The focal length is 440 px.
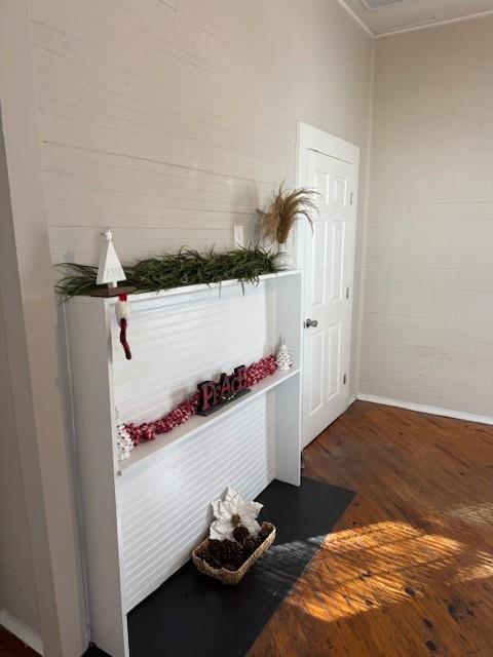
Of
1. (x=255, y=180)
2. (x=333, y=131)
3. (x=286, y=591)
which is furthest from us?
(x=333, y=131)

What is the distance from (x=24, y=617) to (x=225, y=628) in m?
0.75

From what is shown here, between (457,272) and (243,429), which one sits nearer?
(243,429)

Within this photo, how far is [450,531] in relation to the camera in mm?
2268

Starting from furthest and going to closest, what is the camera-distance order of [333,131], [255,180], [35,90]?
[333,131], [255,180], [35,90]

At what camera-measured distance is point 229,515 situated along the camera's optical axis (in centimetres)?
216

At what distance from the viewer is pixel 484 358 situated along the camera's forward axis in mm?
3545

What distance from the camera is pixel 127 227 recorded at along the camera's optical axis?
61.9 inches

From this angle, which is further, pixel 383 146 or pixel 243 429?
pixel 383 146

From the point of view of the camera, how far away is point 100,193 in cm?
146

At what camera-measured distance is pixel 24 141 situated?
1.22 m

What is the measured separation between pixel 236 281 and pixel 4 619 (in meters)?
1.59

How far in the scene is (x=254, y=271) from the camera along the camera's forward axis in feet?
6.57

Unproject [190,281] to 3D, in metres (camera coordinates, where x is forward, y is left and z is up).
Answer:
(1.66, 0.21, 0.17)

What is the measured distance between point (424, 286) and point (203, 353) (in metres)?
2.41

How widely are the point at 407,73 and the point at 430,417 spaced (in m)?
2.77

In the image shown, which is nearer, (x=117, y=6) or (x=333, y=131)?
(x=117, y=6)

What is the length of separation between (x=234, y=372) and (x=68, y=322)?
35.1 inches

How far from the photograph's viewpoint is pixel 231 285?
2018mm

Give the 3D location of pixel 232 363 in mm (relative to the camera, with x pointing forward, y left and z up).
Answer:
(2205, 69, -176)

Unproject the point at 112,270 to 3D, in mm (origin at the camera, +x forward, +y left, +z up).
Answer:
(1344, 405, 175)

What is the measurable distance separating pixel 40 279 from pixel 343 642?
1.65 meters

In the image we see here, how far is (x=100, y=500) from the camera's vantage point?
1.45 meters
